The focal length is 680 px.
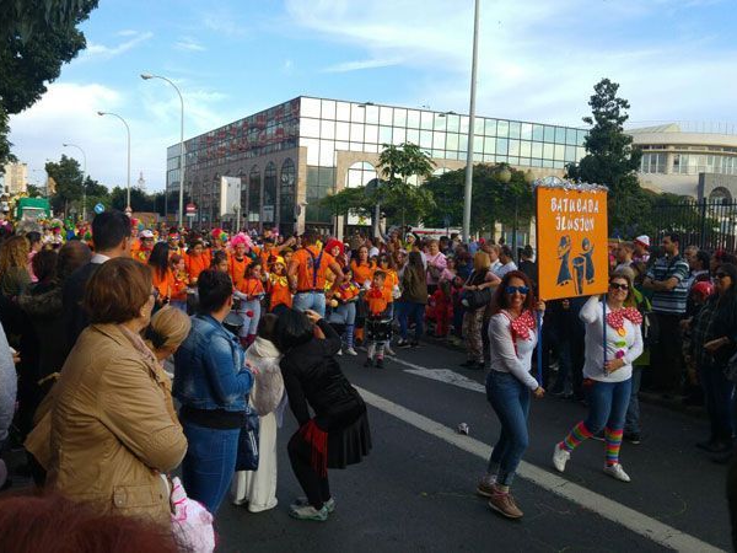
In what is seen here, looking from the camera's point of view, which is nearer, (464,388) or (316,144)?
(464,388)

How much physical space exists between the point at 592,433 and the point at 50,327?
4297 millimetres

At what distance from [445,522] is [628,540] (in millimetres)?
1214

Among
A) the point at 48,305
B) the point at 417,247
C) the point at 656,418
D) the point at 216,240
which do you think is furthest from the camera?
the point at 216,240

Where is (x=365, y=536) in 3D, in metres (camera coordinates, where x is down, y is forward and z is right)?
(1.72, 4.52, -0.02)

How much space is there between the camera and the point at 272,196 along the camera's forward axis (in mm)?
70646

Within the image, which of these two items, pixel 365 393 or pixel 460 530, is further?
pixel 365 393

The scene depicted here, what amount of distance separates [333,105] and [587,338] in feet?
204

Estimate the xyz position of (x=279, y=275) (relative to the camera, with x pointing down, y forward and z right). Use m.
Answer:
(-0.01, 11.00, -1.45)

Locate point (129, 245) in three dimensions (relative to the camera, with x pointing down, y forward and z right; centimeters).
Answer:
(-19, 413, -148)

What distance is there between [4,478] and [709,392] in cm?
652

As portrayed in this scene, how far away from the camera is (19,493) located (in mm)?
962

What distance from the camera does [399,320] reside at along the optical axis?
1247 cm

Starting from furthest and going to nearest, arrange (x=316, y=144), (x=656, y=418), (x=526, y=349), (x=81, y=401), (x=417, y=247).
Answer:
(x=316, y=144), (x=417, y=247), (x=656, y=418), (x=526, y=349), (x=81, y=401)

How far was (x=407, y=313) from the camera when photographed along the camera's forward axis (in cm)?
1226

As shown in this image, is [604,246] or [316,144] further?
[316,144]

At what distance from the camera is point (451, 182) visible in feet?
164

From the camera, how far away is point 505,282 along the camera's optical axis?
17.3 ft

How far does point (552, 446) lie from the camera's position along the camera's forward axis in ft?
21.9

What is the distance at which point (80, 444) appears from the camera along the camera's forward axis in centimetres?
244

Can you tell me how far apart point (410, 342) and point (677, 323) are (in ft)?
15.9

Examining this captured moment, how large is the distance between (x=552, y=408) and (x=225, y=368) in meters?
5.61

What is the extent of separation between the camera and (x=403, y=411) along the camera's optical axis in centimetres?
770
